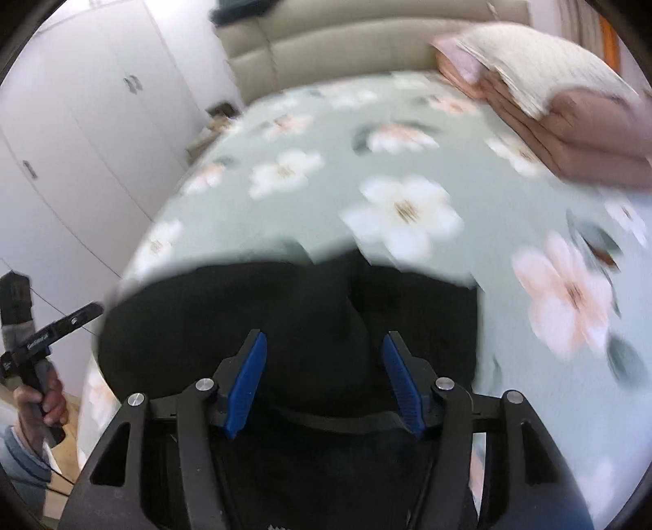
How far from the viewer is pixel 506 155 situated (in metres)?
0.431

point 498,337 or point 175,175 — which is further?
point 175,175

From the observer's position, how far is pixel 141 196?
1.147m

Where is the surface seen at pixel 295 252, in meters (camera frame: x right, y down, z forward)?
(-0.048, -0.029, 0.403)

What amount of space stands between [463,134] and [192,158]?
169.3cm

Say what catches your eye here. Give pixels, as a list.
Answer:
- black garment (285,310)

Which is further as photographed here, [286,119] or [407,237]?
[286,119]

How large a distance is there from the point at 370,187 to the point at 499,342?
351 millimetres

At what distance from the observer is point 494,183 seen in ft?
1.264

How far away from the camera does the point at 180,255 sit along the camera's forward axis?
0.490 meters

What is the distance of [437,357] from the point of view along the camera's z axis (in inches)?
8.60

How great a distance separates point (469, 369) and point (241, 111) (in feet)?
6.435

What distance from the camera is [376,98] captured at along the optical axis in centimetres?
79.2

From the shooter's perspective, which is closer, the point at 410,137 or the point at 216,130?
the point at 410,137

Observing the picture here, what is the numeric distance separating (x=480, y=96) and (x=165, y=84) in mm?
1901

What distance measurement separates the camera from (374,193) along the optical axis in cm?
44.5

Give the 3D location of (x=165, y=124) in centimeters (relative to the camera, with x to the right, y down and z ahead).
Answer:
(-109.0, -100.0, 122.3)

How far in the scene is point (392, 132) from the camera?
0.581 meters
